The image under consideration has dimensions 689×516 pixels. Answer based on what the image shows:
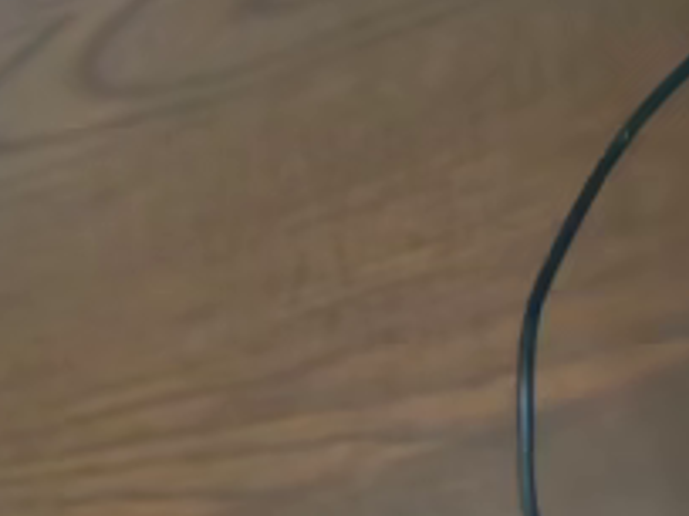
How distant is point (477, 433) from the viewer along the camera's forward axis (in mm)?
470

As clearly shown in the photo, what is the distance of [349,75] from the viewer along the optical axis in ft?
1.770

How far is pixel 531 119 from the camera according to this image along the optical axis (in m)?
0.490

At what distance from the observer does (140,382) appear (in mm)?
557

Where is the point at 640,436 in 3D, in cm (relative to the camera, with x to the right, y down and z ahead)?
(12.2, 7.3, 43.6)

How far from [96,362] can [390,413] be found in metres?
0.166

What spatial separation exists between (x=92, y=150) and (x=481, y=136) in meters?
0.219

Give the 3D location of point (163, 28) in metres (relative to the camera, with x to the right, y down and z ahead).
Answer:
(-0.092, -0.121, 0.599)

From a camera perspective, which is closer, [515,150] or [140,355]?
[515,150]

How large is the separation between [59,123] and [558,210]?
0.946 ft

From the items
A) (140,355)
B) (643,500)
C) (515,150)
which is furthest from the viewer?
(140,355)

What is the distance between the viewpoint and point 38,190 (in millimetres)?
613

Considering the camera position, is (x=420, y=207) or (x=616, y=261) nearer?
(x=616, y=261)

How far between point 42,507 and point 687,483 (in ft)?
1.059

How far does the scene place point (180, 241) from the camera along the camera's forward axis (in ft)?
1.849

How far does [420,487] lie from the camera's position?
1.562 ft

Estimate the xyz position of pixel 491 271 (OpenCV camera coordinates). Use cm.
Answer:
(6.6, 0.6, 48.3)

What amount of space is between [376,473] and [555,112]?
0.590ft

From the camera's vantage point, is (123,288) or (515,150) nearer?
(515,150)

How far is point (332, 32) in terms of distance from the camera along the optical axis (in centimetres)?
55.0

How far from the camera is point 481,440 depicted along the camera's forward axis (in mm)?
468

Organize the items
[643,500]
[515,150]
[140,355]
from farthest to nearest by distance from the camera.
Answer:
[140,355], [515,150], [643,500]

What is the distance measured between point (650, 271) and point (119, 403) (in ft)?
0.887
